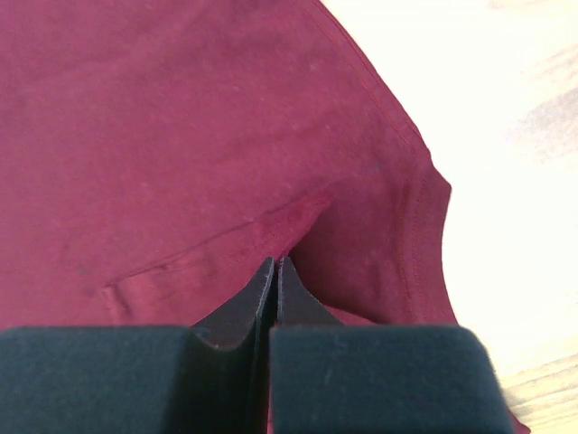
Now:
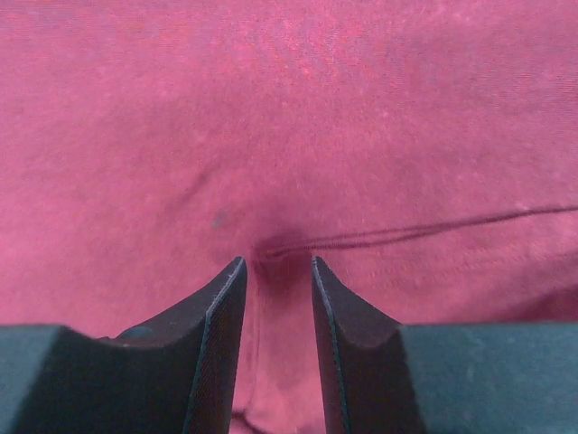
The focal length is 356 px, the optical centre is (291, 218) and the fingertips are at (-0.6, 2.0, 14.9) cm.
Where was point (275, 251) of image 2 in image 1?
[116, 281]
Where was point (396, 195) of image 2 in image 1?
[171, 231]
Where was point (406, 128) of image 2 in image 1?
[160, 188]
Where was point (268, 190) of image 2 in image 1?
[102, 246]
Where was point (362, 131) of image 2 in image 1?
[138, 197]
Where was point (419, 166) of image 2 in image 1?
[176, 210]
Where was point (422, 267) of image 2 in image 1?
[200, 273]
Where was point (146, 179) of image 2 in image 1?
[38, 254]
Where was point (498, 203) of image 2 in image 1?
[233, 220]
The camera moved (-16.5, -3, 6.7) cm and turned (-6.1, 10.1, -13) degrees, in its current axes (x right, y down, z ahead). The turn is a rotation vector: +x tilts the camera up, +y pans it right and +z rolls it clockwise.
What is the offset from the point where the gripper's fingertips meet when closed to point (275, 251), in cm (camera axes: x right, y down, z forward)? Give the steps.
Match in image 1: (116, 281)
Lens distortion: small
Without the rotation = (116, 281) rotated by (6.1, -10.1, 13) degrees = (25, 195)
Parallax in x = 25 − 275 = -250 px
Pixels from centre = 25 − 291 = -266 px
Depth = (focal length × move right − pixels from centre × move ahead) / parallax = (356 × (-16.5) − (-266) × 6.7) / (-250) = (-5874 − (-1782.2)) / (-250) = -4091.8 / (-250) = 16.4 cm
Right of the camera = (x − centre x) × depth / focal length = (275 − 291) × 16.4 / 356 = -0.7 cm
Down from the camera = (y − centre y) × depth / focal length = (251 − 218) × 16.4 / 356 = 1.5 cm
Offset = (right, down, depth) − fingertips = (-0.7, 1.5, 16.4) − (-0.6, 2.0, 14.9) = (-0.1, -0.5, 1.5) cm
Between the fingers? maybe
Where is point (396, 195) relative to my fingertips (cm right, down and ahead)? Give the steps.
Match in image 1: (171, 231)
Lens distortion: small
Without the rotation = (171, 231) rotated by (6.1, -10.1, 13) degrees = (100, 156)
Parallax in x = 100 − 396 = -296 px
Pixels from centre = 100 − 291 = -191 px
Depth = (focal length × move right − pixels from centre × move ahead) / parallax = (356 × (-16.5) − (-191) × 6.7) / (-296) = (-5874 − (-1279.7)) / (-296) = -4594.3 / (-296) = 15.5 cm
Right of the camera = (x − centre x) × depth / focal length = (396 − 291) × 15.5 / 356 = 4.6 cm
Down from the camera = (y − centre y) × depth / focal length = (195 − 218) × 15.5 / 356 = -1.0 cm
Offset = (right, down, depth) − fingertips = (4.6, -1.0, 15.5) − (-0.6, 2.0, 14.9) = (5.2, -3.0, 0.6) cm
Between the fingers? no
